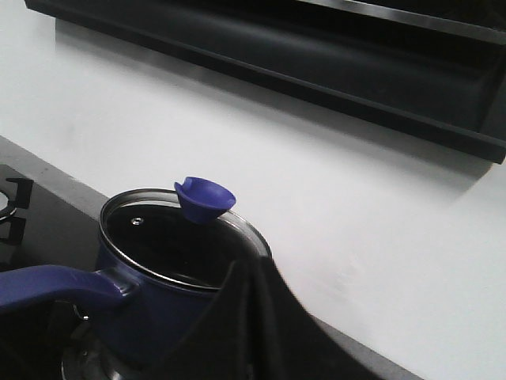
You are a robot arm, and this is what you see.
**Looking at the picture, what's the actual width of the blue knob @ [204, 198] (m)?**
0.048 metres.

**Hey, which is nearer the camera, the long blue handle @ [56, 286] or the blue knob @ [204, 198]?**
The long blue handle.

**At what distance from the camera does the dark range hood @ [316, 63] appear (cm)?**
52.9 centimetres.

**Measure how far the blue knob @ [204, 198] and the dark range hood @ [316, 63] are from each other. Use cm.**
26.3 centimetres.

